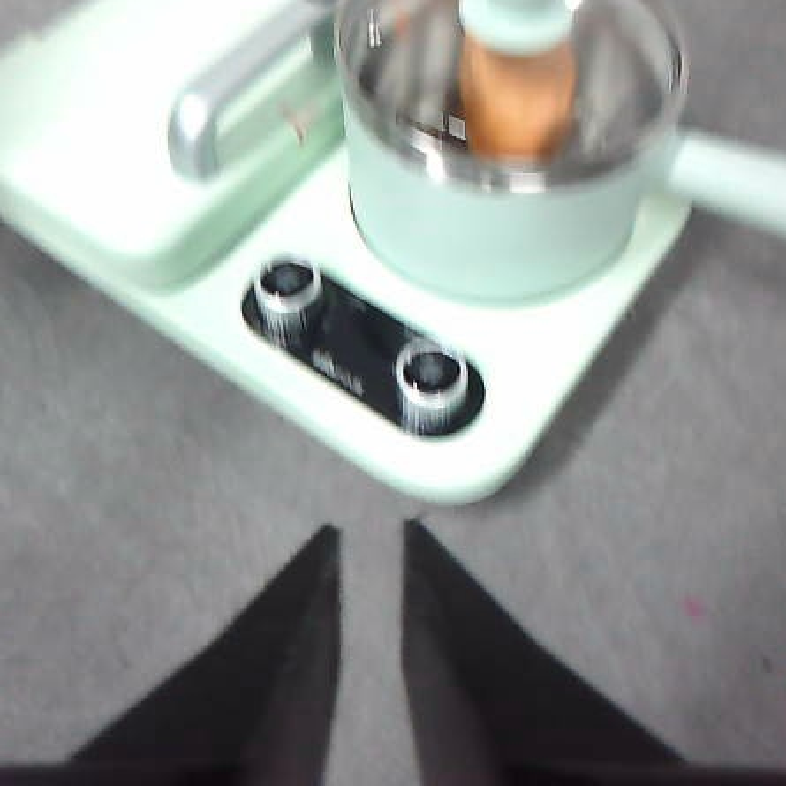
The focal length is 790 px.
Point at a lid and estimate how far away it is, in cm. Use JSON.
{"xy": [398, 22], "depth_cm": 39.2}
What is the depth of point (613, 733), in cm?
7.0
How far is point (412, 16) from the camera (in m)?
0.396
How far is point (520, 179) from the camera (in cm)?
32.3
